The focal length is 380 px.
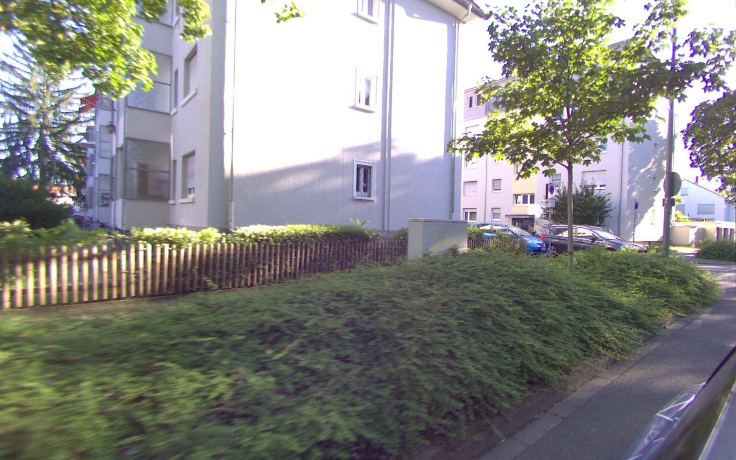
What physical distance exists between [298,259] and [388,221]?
6.71 m

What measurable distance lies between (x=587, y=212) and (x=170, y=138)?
26609mm

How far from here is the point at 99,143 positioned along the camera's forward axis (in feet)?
81.7

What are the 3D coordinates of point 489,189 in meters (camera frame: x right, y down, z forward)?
(12.49, -3.44, 37.69)

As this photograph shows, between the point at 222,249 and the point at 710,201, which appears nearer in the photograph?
the point at 222,249

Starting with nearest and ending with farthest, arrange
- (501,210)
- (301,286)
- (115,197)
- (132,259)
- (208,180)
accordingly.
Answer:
(132,259)
(301,286)
(208,180)
(115,197)
(501,210)

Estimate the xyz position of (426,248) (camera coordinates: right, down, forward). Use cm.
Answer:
(95, 34, 566)

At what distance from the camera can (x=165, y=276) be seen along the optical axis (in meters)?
6.69

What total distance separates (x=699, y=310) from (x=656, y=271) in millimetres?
1035

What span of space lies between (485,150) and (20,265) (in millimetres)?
8356

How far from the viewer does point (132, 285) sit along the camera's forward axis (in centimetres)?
592

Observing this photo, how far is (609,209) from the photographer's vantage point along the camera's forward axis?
2722 centimetres

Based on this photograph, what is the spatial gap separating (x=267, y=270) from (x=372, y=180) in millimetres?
6824

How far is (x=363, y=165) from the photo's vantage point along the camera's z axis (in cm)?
1363

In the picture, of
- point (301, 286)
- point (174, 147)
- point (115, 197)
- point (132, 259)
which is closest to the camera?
point (132, 259)

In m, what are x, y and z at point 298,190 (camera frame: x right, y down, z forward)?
(-1.99, -1.05, 11.78)

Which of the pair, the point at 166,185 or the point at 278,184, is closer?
the point at 278,184

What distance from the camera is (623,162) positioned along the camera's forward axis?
93.9 ft

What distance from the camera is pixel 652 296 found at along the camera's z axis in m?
6.79

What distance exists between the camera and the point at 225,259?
685 cm

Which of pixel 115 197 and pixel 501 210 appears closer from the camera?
pixel 115 197

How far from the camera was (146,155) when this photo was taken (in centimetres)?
1350

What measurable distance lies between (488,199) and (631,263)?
3035 cm
